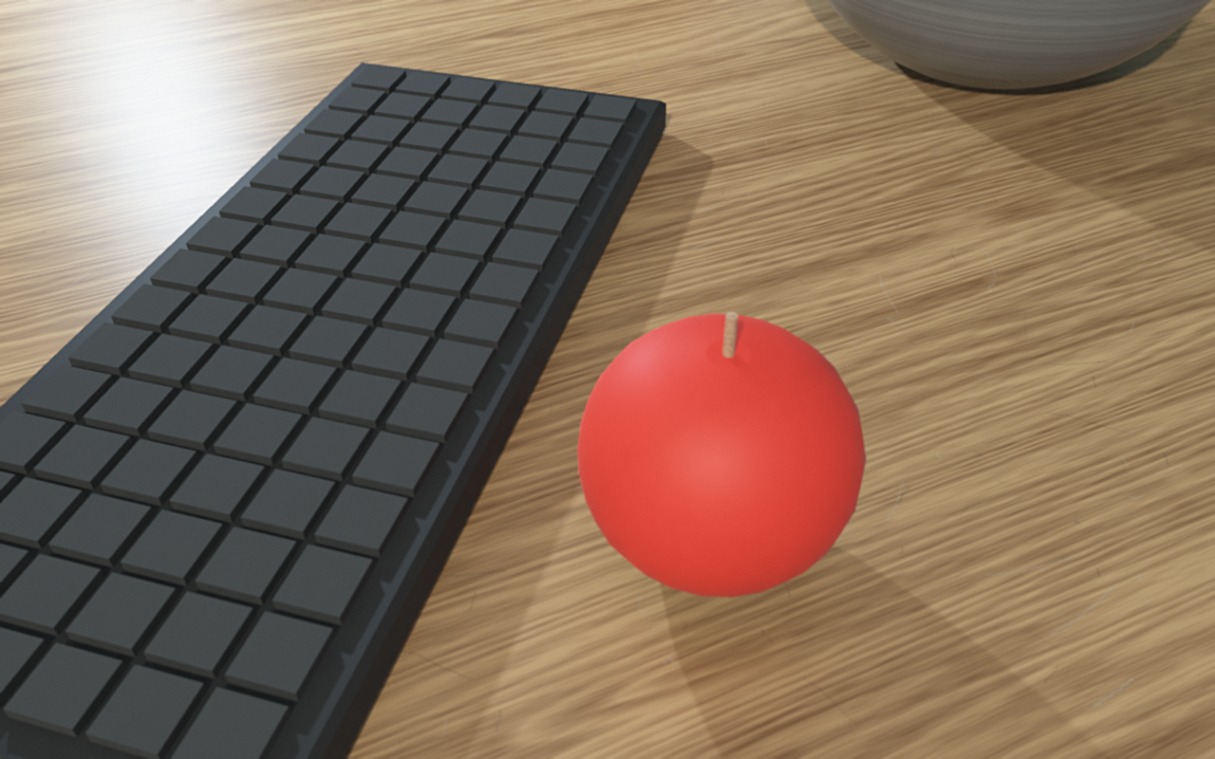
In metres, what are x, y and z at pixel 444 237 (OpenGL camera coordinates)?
(-0.051, 0.045, -0.329)

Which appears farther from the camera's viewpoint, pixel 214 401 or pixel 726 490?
pixel 214 401

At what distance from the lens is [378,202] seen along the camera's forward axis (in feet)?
1.13

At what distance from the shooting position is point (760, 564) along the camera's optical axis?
21.7 centimetres

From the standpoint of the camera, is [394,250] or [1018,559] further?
[394,250]

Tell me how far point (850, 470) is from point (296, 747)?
12.4cm

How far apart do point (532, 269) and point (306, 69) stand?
0.20 meters

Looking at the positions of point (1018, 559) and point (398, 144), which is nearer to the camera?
point (1018, 559)

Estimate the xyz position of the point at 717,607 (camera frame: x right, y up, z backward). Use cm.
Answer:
(2.6, -5.3, -24.5)

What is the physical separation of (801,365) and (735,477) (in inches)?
1.20

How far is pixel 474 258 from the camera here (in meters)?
0.32

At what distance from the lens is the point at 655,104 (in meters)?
0.40

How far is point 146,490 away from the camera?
0.822 ft

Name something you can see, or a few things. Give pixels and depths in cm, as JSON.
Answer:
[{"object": "keyboard", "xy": [295, 419], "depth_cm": 26.8}]

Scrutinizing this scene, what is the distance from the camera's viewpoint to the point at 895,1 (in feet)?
1.28

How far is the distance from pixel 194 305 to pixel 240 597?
0.11 metres

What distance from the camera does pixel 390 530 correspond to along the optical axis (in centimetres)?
24.2

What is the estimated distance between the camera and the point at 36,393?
0.28 meters
